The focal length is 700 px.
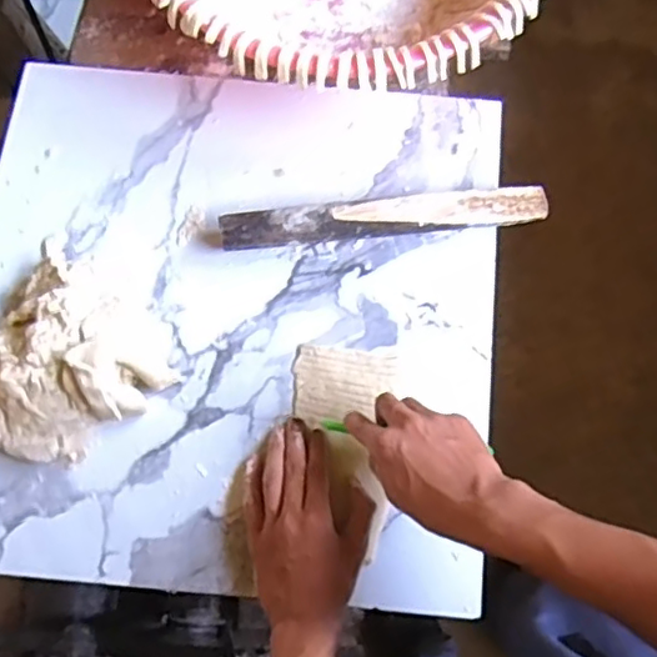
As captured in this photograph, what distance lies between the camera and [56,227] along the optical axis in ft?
2.256

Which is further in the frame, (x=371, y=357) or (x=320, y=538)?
(x=371, y=357)

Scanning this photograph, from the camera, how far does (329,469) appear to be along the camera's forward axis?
595 millimetres

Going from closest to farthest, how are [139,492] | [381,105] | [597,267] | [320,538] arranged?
[320,538] < [139,492] < [381,105] < [597,267]

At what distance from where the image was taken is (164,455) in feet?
2.064

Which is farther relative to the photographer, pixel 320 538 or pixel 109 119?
pixel 109 119

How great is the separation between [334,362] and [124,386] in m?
0.182

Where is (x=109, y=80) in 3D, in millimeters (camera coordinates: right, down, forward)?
(-225, -255, 730)

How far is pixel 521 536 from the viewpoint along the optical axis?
1.477 ft

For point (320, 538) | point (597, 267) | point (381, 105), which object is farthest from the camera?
point (597, 267)

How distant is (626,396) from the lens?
143.6 cm

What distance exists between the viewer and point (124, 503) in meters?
0.619

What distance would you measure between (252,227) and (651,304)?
126.8 centimetres

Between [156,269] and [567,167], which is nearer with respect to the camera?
[156,269]

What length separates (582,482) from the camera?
1.409m

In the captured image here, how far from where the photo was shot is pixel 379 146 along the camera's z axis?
0.700 meters

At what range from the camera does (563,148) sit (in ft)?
5.450

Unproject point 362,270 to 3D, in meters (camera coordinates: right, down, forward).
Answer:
(0.033, -0.055, 0.666)

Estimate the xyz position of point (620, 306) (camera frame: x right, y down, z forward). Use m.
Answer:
(0.669, -0.050, 1.575)

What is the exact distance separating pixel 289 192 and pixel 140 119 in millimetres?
174

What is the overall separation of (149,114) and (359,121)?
21.4cm

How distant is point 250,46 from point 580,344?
3.532 feet

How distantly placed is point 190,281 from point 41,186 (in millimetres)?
179
